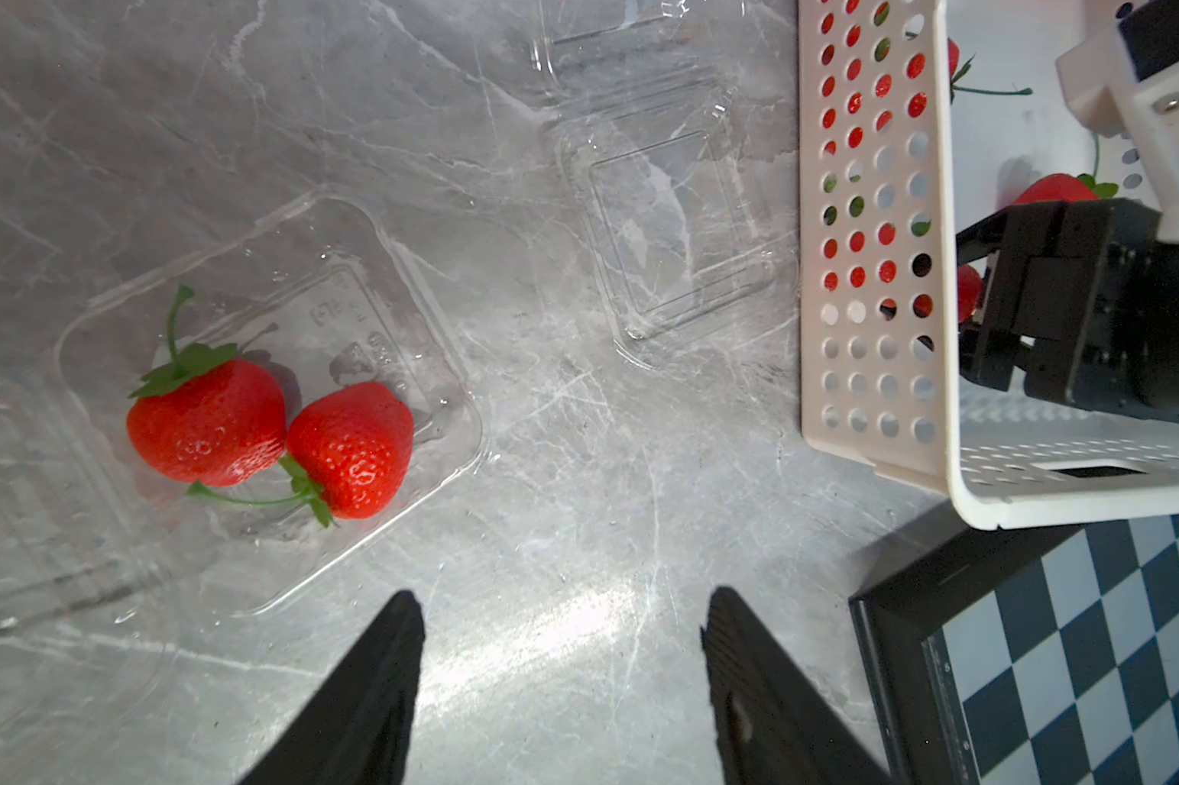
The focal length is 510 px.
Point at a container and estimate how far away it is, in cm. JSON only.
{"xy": [311, 294], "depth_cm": 19.5}
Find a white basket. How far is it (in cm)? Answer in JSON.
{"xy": [897, 377], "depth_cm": 20.4}
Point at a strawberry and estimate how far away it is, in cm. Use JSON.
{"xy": [204, 421], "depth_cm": 15.3}
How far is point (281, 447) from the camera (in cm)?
17.3
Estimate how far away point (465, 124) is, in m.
0.216
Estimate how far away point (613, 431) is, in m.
0.229
